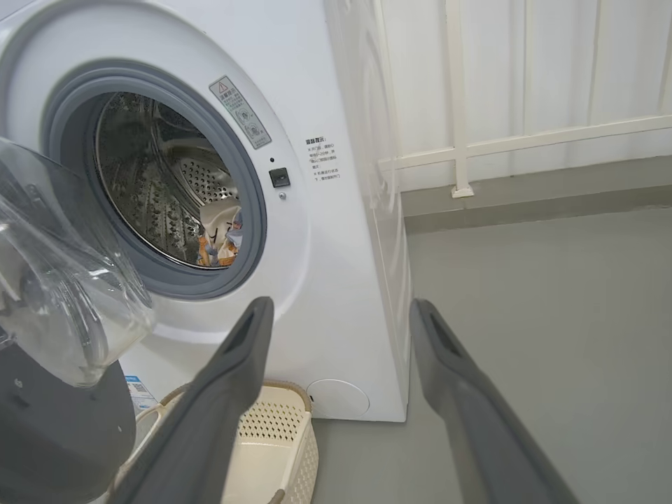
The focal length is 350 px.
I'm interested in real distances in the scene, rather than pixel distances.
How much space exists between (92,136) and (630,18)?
1263 millimetres

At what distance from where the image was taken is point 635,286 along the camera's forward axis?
73.3 cm

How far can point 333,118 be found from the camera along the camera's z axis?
13.42 inches

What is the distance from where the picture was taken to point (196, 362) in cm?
56.6

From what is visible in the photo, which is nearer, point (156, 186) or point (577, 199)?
point (156, 186)

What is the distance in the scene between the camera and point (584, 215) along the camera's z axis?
1.033 meters

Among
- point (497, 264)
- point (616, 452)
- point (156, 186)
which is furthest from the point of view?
point (497, 264)

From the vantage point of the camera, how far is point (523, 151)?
113.6 cm

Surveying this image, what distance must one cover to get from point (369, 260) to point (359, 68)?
0.222 m

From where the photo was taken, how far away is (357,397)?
0.531 m

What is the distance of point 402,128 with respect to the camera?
1.075 m

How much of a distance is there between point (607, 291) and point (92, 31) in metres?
0.988

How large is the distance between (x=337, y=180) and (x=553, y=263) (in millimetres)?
756

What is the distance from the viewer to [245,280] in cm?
49.4

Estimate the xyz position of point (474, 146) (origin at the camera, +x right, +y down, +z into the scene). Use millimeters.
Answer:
(421, -321, 1046)

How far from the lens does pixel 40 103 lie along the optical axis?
0.405m

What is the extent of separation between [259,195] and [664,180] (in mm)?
1175

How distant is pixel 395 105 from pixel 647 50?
681mm

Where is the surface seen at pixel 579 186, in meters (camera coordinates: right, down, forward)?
(0.742, -0.199, 1.040)

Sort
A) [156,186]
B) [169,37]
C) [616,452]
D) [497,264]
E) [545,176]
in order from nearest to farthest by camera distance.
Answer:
[169,37] < [616,452] < [156,186] < [497,264] < [545,176]

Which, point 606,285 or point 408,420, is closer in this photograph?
point 408,420

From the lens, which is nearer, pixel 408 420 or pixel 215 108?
pixel 215 108

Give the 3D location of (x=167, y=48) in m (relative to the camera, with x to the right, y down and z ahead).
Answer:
(-0.175, -0.212, 0.348)
